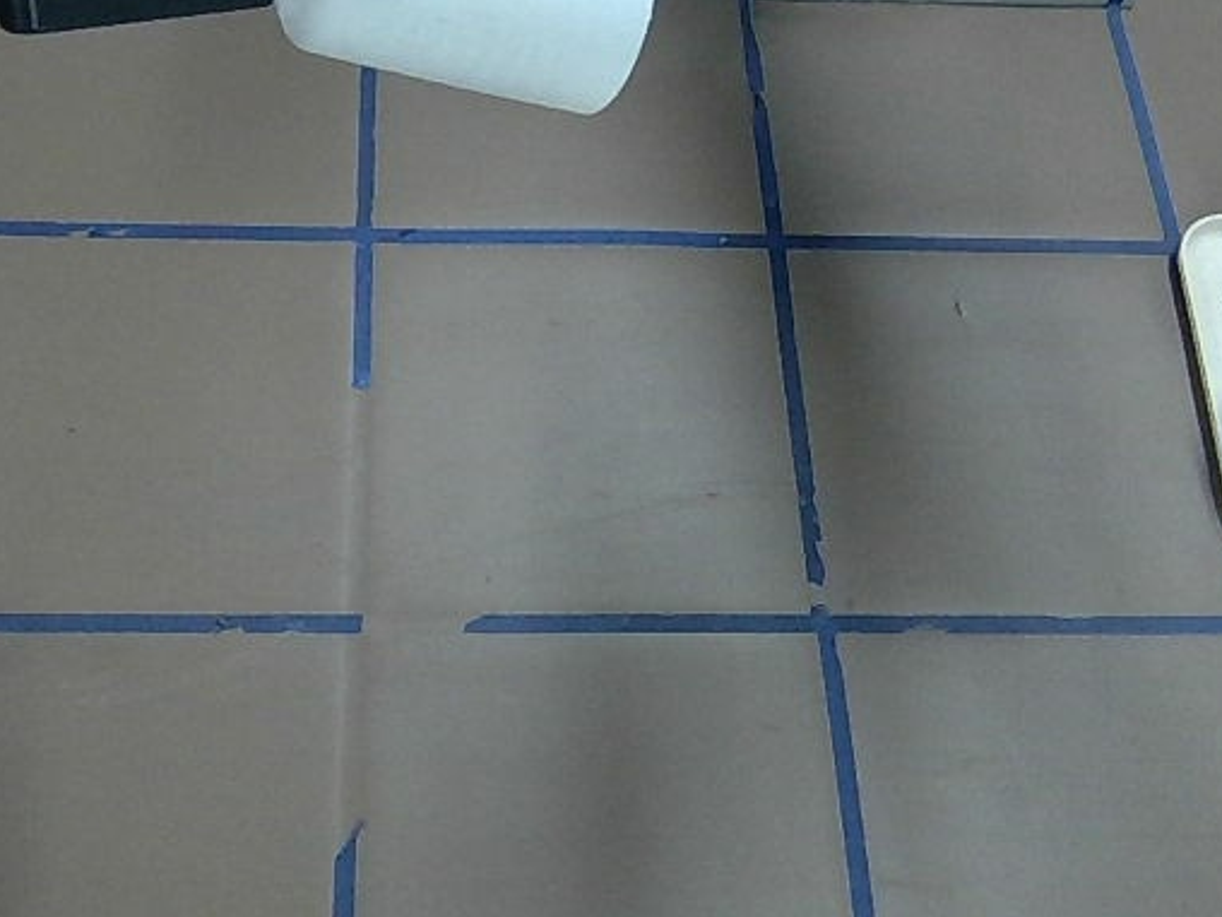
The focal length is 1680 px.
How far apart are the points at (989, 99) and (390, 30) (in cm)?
71.5
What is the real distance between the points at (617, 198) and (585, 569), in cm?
24.0
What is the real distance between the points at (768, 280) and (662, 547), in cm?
18.4
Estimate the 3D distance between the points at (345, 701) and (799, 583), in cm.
24.3
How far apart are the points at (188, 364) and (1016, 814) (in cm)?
48.9
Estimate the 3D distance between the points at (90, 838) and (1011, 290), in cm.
58.9
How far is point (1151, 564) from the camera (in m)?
0.889
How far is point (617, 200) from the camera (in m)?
0.992
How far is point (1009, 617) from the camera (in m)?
0.867
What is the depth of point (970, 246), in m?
0.986
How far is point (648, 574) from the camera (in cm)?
87.1
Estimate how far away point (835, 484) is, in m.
0.903
